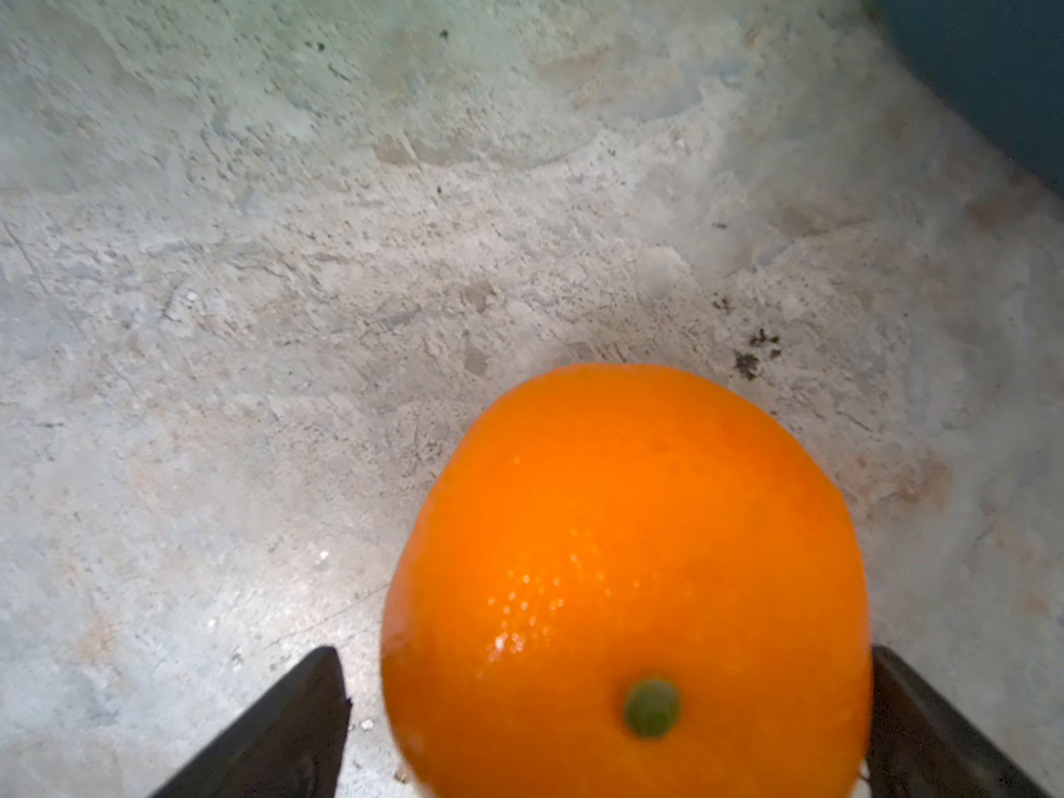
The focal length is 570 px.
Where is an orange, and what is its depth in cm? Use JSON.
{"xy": [622, 582], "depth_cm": 6.9}
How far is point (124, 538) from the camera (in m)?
0.123
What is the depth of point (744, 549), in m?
0.072
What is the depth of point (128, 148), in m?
0.128
